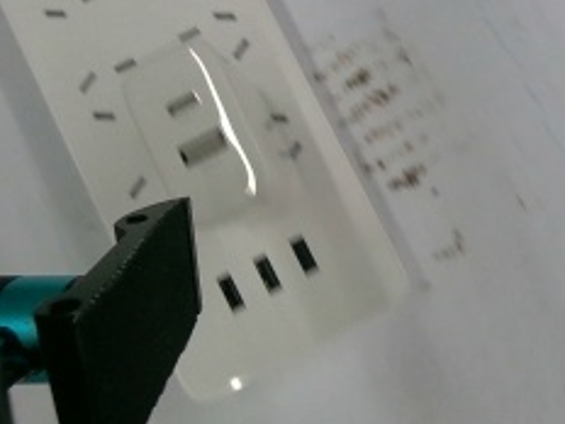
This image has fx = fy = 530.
Q: Point 390,361 is how far from the camera?
A: 0.204 meters
Q: What's the length of the vector from point 137,25 to point 563,293?
A: 0.190 meters
Q: What distance is point 446,247 from the camera at?
A: 0.204 meters
Q: From where this photo was taken, how far away is point 541,54?
A: 0.206 meters
Q: please estimate depth for point 137,25
A: 0.193 meters
Q: Range to point 563,293?
A: 0.198 meters
